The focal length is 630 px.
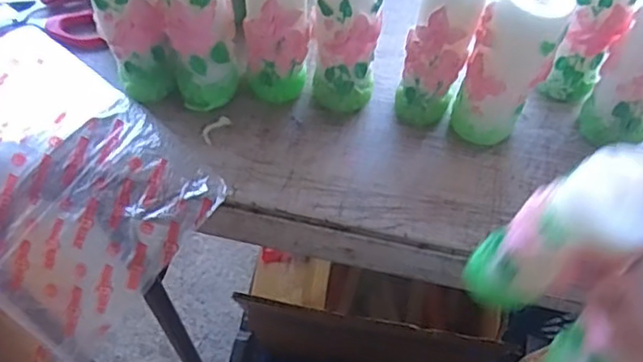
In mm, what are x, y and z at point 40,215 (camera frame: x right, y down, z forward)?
(-178, 22, 393)

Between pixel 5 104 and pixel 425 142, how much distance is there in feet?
0.916

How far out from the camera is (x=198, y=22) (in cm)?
37.1

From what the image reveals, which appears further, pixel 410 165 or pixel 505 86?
pixel 410 165

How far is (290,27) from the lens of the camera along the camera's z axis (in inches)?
14.82

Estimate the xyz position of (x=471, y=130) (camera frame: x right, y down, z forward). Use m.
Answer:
(0.095, -0.031, 0.402)

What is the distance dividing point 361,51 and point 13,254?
0.824 feet

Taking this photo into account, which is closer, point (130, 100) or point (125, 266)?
point (125, 266)

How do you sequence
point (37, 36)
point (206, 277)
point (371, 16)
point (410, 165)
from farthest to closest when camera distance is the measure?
point (206, 277) > point (37, 36) > point (410, 165) > point (371, 16)

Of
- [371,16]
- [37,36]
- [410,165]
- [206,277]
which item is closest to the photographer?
[371,16]

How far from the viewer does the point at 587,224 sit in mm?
240

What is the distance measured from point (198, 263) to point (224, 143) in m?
0.799

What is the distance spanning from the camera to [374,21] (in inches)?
14.62

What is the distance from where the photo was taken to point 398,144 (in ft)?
1.362

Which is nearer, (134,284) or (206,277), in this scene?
(134,284)

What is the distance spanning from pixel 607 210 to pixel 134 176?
278mm

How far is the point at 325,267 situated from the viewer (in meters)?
0.590

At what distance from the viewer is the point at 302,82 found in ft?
1.415

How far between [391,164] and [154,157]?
15.2 cm

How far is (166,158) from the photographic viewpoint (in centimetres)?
40.1

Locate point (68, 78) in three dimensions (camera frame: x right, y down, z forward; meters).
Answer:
(-0.173, -0.069, 0.432)

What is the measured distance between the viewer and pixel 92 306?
0.387 meters

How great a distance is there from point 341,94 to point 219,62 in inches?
3.15
